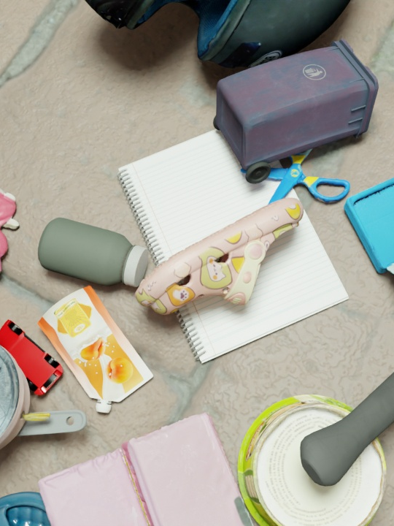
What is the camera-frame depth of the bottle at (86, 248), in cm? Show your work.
Edges: (39, 239), (147, 270)
Real span across the line of sight ≈ 12.0 cm
Apparent span = √((147 - 39)² + (270 - 239)²) = 112 px
Focal length ≈ 670 px
Depth = focal length × real span / apparent span = 670 × 12.0 / 112 = 71.8 cm
